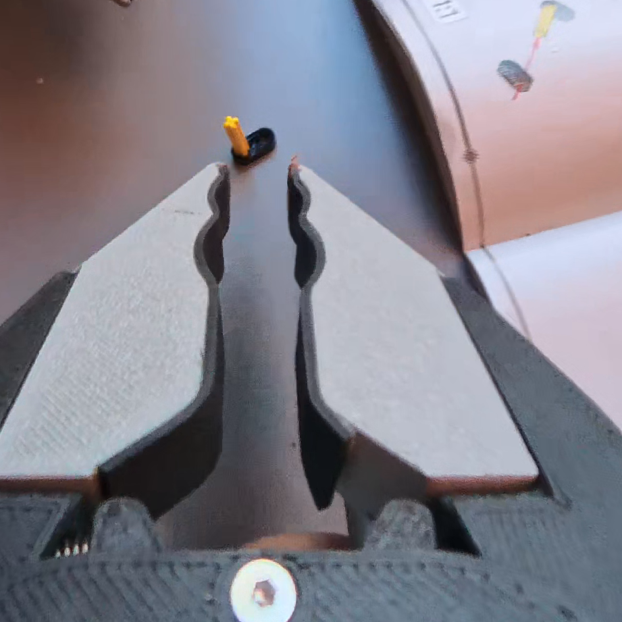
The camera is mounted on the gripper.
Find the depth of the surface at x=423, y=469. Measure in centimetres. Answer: 7.0 cm
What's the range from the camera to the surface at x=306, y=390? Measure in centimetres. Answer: 7.8 cm
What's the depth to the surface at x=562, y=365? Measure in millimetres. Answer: 153 mm
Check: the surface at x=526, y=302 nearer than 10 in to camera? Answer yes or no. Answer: yes
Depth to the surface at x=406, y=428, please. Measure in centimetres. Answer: 7.4 cm
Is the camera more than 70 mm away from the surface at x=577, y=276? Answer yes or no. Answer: yes
